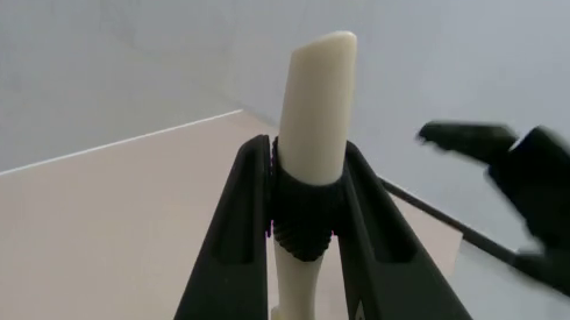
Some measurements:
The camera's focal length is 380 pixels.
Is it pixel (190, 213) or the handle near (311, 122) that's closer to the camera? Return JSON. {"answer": "handle near (311, 122)"}
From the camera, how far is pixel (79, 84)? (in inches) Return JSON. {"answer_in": 23.0}
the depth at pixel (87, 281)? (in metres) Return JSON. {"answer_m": 0.431}
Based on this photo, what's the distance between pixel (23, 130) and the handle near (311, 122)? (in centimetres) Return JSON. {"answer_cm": 60.0}
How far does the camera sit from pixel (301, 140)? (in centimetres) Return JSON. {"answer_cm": 9.7}
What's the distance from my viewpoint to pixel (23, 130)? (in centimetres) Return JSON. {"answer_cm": 54.9}
